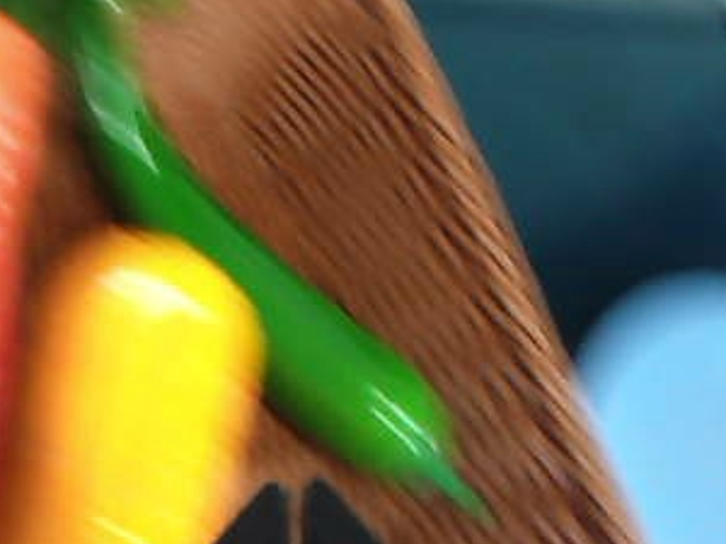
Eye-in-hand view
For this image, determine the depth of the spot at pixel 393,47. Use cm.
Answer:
33cm
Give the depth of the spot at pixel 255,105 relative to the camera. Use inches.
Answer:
14in
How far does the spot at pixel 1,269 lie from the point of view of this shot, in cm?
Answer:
26cm
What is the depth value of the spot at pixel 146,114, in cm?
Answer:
30cm
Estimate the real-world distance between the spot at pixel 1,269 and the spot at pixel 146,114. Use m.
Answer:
0.07m
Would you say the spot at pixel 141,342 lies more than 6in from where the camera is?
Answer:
Yes
